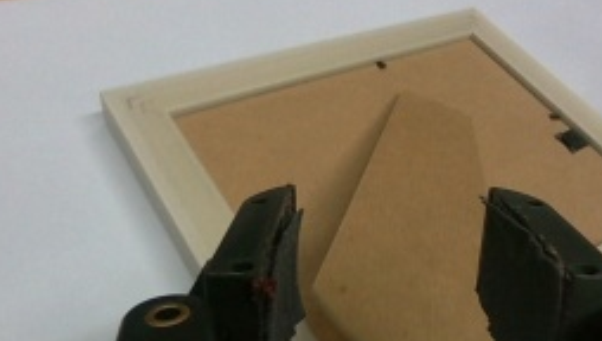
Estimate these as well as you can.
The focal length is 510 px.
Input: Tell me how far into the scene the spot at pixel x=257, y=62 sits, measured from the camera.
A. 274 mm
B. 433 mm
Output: A
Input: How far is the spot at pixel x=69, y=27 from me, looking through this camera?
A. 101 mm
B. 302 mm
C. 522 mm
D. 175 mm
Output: B
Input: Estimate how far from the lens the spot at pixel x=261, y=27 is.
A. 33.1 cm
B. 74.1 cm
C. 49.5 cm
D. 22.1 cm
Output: A
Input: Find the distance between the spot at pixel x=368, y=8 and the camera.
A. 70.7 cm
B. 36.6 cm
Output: B
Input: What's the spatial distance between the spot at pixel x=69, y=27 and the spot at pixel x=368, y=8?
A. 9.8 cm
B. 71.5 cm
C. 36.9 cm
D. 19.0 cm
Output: D
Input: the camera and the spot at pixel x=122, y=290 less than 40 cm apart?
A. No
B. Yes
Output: B
